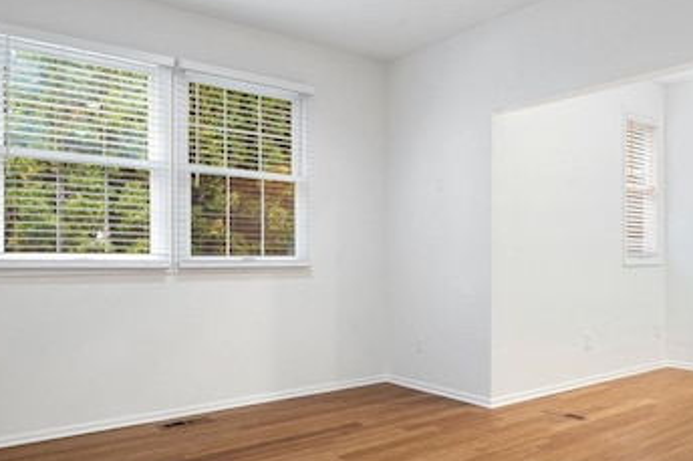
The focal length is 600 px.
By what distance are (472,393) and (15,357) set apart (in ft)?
10.3

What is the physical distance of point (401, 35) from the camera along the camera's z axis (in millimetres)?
5014

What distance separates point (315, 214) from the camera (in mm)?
5238

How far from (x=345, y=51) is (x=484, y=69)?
1.39 m

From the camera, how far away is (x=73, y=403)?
4.15 m

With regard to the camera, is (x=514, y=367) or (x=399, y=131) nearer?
(x=514, y=367)

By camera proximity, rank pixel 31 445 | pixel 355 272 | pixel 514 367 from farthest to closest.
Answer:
pixel 355 272 > pixel 514 367 > pixel 31 445

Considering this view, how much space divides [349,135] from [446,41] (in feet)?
3.88

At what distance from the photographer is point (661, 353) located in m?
5.92

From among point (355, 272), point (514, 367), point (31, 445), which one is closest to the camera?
point (31, 445)

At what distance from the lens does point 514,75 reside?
4.39m

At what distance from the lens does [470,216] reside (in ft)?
15.6

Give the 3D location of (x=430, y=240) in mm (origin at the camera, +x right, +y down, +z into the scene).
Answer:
(746, 92, 5150)

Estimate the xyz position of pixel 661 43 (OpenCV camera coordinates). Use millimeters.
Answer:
(1872, -1111, 3363)

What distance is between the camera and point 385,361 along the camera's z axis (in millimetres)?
5603

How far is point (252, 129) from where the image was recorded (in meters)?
4.98

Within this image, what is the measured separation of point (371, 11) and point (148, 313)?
2.73 metres

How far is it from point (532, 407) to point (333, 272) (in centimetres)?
204

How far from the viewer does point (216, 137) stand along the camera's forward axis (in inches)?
189

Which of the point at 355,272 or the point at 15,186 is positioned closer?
the point at 15,186

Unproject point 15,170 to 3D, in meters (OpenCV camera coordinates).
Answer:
(-2.03, -0.37, 4.07)

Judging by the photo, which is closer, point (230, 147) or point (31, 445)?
point (31, 445)

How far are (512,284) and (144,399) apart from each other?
2862mm
